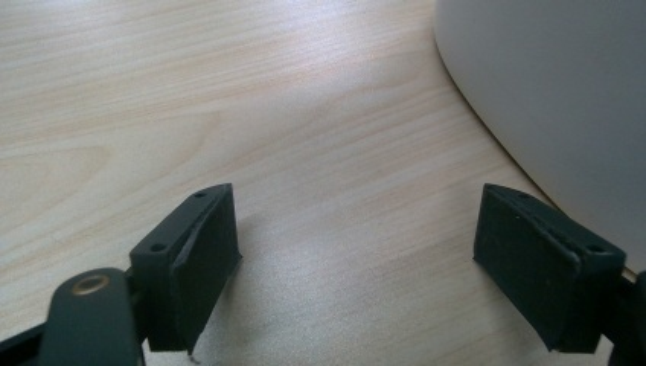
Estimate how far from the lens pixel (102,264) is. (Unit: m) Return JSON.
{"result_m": 0.107}
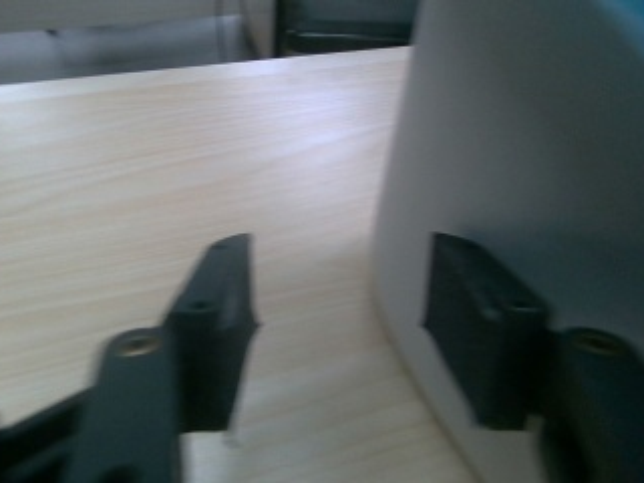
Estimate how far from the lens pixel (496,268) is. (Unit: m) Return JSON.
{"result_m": 0.086}
